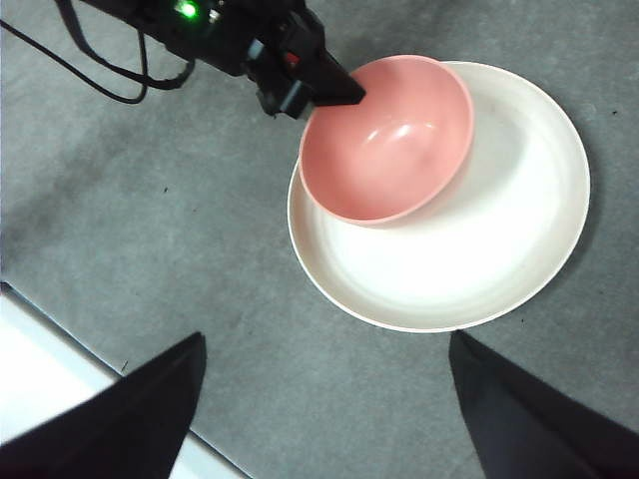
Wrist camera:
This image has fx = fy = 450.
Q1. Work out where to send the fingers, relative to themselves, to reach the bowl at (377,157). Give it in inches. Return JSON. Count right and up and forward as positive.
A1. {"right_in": 1.5, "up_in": 0.3, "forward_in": 9.2}

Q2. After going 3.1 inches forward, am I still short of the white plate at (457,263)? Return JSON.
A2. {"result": true}

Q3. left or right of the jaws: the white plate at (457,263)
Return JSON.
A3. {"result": "right"}

